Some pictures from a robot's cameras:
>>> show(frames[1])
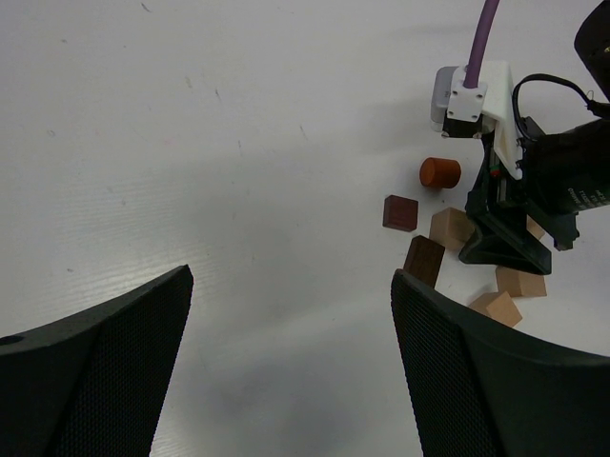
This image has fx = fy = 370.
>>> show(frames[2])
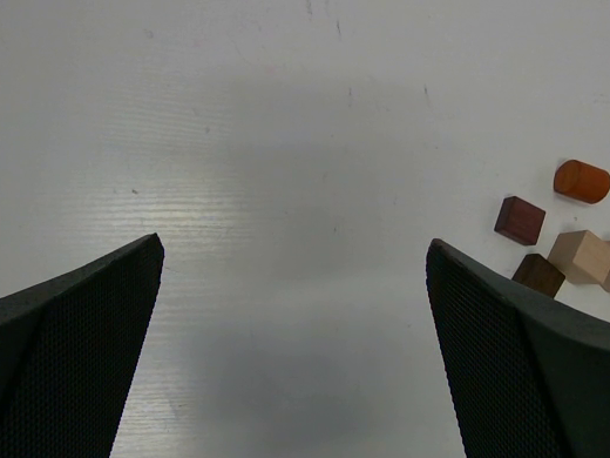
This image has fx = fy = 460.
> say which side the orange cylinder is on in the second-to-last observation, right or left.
right
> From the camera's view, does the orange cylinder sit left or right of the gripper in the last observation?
right
